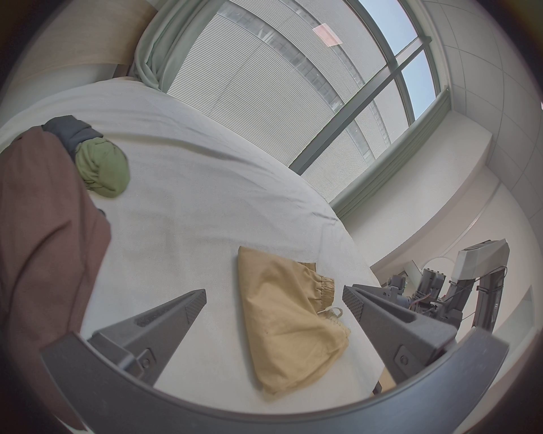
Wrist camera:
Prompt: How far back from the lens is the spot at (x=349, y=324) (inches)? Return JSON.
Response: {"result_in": 13.3}

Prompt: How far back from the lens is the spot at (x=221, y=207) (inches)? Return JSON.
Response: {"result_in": 13.1}

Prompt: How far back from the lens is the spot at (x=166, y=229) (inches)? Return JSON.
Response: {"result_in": 8.2}

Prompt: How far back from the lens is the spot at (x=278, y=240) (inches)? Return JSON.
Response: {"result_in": 15.8}

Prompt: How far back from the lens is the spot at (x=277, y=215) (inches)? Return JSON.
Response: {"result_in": 19.4}

